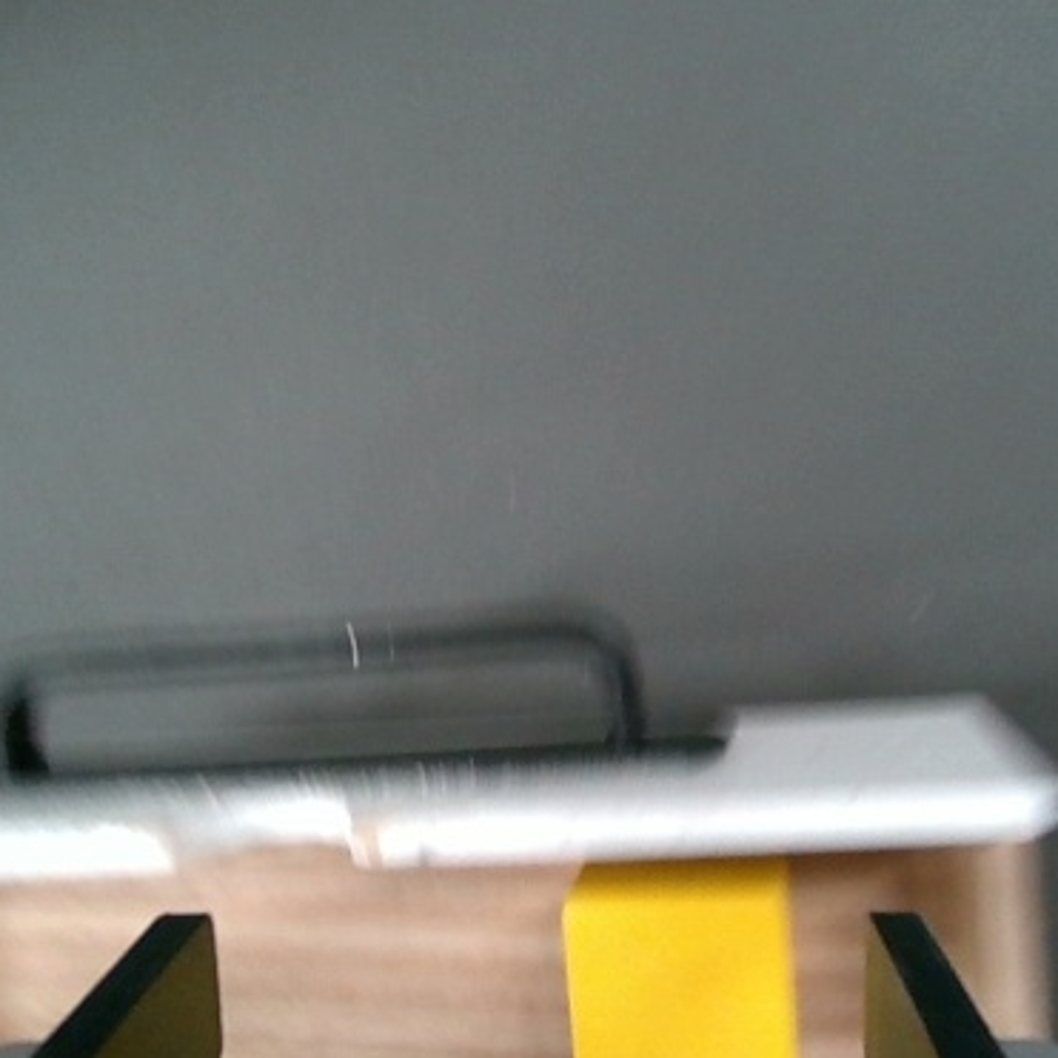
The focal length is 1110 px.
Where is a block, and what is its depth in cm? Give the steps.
Position in the image: (680, 985)
Opposite edges: (569, 996), (794, 983)
Apparent size = √((794 − 569)² + (996 − 983)²) = 225 px
Real size ≈ 5.6 cm
Distance = focal length × real size ÷ apparent size = 1110 × 5.6 ÷ 225 = 27.6 cm
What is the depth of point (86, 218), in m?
0.418
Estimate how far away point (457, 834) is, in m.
0.238
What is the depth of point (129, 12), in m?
0.408
